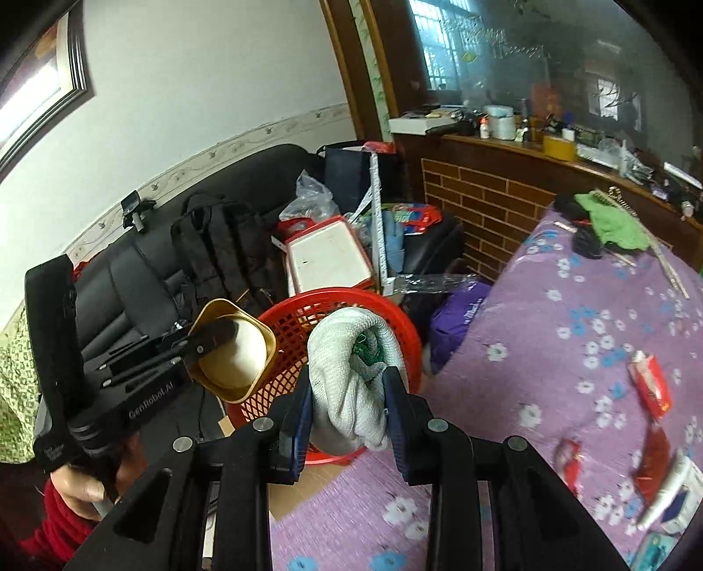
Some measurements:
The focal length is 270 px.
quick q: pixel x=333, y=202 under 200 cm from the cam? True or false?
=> true
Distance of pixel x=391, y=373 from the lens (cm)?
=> 11.3 cm
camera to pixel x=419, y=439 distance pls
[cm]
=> 7.3 cm
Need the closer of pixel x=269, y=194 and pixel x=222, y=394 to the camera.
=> pixel x=222, y=394
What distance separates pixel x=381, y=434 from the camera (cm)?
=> 10.0 cm
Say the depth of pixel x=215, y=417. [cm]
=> 63.9 cm
